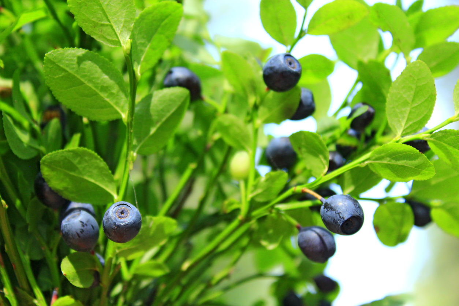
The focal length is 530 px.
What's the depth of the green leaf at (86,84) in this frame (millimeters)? Around 91 mm.
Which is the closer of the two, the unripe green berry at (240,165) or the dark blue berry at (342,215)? Pretty sure it's the dark blue berry.
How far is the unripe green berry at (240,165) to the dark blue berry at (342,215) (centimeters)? roughly 3.7 cm
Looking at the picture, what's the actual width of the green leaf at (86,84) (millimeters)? Maybe 11 mm.
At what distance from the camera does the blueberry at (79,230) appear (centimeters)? Its depth is about 9.3 cm.
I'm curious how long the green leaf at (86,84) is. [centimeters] Roughly 1.7 cm at its longest.
